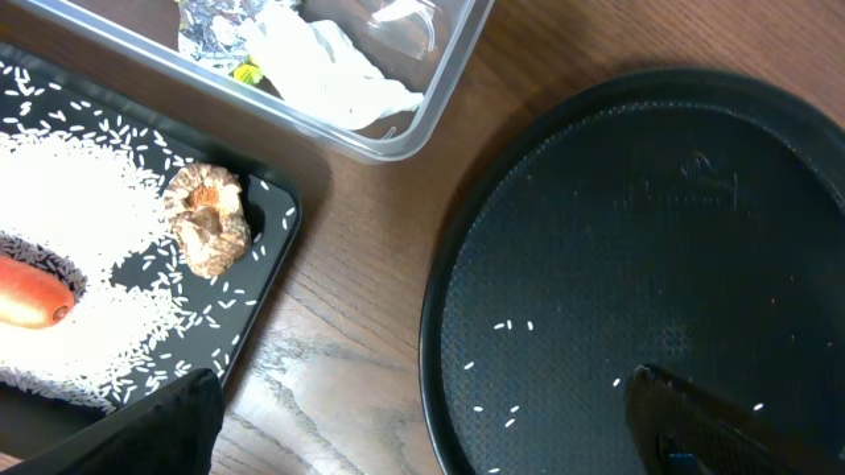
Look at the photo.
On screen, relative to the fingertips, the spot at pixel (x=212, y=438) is lower.
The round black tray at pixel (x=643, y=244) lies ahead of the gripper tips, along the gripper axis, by 18.9 cm.
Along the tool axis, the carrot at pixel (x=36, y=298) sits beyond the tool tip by 11.9 cm.
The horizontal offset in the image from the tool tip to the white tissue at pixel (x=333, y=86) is 5.3 cm left.
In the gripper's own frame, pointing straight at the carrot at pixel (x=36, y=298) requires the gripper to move down.
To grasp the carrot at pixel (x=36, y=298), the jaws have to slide left.
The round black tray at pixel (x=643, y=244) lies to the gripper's right.
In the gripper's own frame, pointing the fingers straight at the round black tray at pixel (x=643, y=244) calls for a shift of 14.8 cm right and 6.0 cm down.
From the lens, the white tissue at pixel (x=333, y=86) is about 24.5 cm away.
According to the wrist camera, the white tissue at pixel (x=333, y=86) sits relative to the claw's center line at 4.2 cm up.
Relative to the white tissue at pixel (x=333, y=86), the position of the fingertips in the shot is lower.
